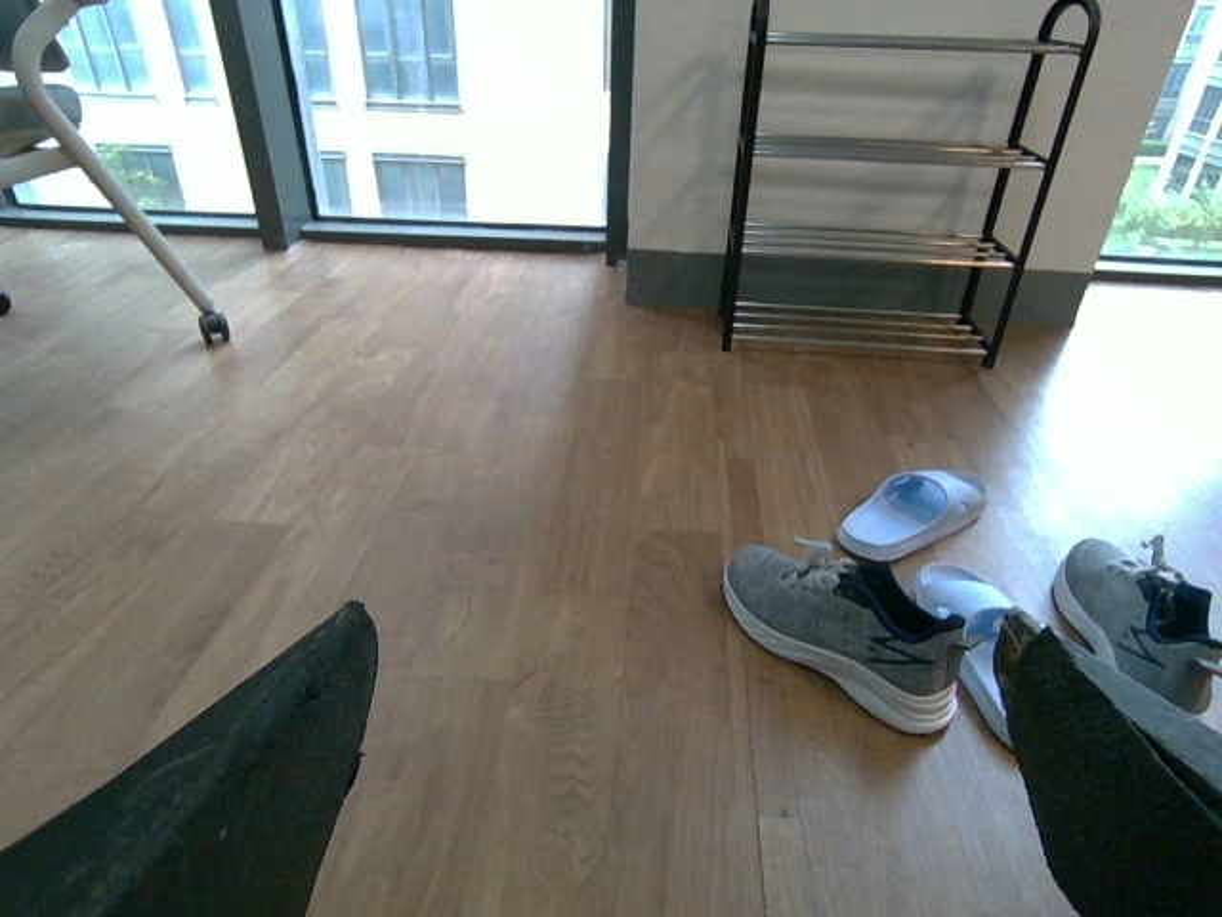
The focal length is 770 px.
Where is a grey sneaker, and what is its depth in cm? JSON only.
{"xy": [833, 616], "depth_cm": 71.7}
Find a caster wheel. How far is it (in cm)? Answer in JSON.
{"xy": [214, 323], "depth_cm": 141.8}
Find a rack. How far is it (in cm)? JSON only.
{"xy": [760, 323], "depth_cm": 148.3}
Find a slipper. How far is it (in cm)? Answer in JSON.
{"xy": [919, 507], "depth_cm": 91.6}
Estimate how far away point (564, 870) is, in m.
0.571
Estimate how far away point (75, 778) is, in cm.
63.0
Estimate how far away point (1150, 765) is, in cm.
7.3
